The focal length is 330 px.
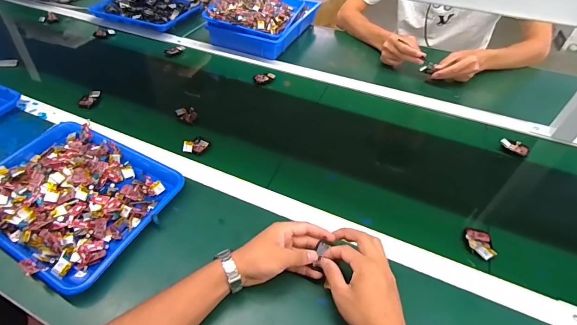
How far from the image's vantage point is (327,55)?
3.325 feet

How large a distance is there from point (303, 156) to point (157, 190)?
886mm

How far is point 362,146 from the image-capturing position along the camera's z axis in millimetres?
1361

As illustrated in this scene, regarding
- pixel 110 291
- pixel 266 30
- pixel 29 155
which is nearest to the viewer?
pixel 110 291

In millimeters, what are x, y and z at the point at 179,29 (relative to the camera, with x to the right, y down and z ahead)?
(-352, -427, 1019)

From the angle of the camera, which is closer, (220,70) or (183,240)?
(183,240)

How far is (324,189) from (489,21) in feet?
2.579

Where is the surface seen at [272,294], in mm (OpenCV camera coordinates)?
(-25, 184, 475)

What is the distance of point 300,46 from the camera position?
1045 millimetres

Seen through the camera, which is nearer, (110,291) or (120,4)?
(110,291)

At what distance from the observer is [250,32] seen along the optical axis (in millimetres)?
890

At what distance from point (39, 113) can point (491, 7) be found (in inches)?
33.27

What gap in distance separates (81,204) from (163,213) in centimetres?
13.9

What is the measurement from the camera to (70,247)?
0.482m

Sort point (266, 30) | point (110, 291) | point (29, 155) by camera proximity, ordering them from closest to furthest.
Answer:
point (110, 291), point (29, 155), point (266, 30)

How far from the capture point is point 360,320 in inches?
15.78

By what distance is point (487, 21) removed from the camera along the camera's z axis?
3.293 ft

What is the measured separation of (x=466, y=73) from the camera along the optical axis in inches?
32.99

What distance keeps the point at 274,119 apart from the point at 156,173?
777 millimetres

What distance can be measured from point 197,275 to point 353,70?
737 millimetres

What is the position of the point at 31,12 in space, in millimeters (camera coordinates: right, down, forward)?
(-1031, -601, 1210)

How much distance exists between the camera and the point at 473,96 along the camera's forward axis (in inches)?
35.02

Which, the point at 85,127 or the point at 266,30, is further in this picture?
the point at 266,30
